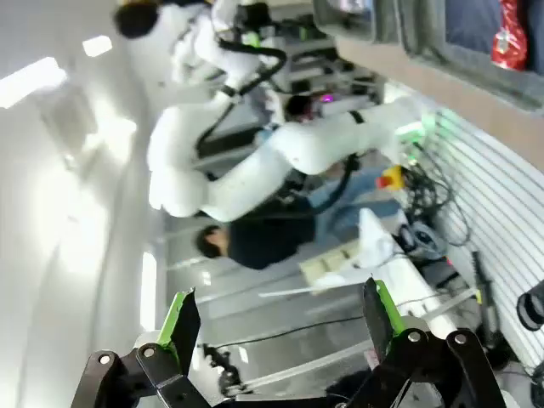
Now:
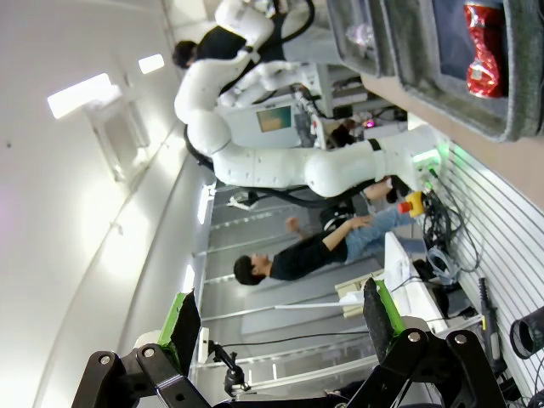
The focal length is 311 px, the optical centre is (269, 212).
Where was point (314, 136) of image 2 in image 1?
[270, 111]
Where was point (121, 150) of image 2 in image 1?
[71, 138]
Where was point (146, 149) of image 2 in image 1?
[95, 135]
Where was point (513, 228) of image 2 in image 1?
[510, 201]
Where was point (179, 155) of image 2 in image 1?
[129, 140]
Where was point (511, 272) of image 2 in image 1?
[507, 245]
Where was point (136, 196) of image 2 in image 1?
[90, 186]
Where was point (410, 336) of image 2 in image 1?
on the gripper
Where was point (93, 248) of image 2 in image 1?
[50, 245]
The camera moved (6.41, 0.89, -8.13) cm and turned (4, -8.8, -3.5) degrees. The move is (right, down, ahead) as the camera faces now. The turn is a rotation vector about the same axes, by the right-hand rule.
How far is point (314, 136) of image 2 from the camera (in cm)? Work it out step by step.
Same point in image 1: (270, 111)
Lens distortion: small
Corrected for the turn = (270, 111) rotated by (-4, 8.8, 3.5) degrees = (323, 135)
Disparity in x = 323 − 314 = 9 px, too small to triangulate
Estimated depth ≈ 253.0 cm
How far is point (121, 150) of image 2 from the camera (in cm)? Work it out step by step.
Same point in image 1: (71, 138)
Lens distortion: too large to triangulate
Estimated depth ≈ 283.9 cm
